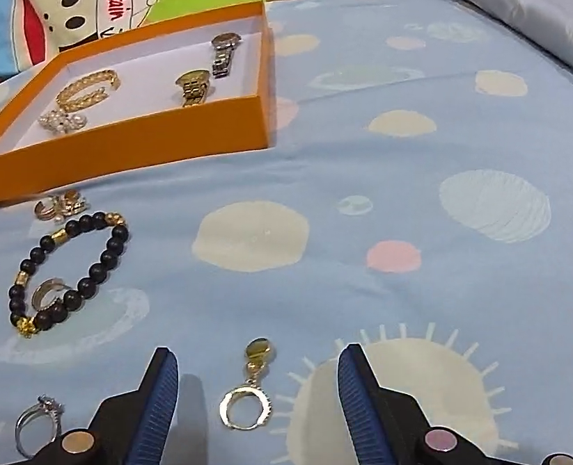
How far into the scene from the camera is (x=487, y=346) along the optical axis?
125mm

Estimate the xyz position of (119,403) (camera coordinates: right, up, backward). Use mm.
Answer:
(-37, -38, -86)

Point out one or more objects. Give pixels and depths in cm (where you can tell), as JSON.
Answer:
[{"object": "gold hoop earring", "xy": [248, 395]}, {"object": "silver ring", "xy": [40, 419]}, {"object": "orange box", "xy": [116, 148], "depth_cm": 21.1}, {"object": "black bead bracelet", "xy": [71, 273]}]

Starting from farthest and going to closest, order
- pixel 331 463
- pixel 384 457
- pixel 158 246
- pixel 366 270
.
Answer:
pixel 158 246 → pixel 366 270 → pixel 331 463 → pixel 384 457

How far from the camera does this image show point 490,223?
0.526ft

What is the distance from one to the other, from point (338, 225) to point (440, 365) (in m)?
0.07

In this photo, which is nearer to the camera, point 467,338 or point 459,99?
point 467,338

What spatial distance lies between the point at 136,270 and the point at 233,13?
278mm

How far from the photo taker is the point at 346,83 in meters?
0.26

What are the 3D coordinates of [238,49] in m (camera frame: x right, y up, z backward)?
(-0.038, 0.152, -0.334)

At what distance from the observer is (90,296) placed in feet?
0.54

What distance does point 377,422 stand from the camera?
0.08m

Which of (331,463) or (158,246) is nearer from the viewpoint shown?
(331,463)

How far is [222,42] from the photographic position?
1.108 ft

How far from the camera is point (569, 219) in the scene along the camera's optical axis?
0.15 metres

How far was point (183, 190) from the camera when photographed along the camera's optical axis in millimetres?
207

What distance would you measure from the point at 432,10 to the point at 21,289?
0.40 metres

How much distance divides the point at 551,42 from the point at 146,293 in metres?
0.32
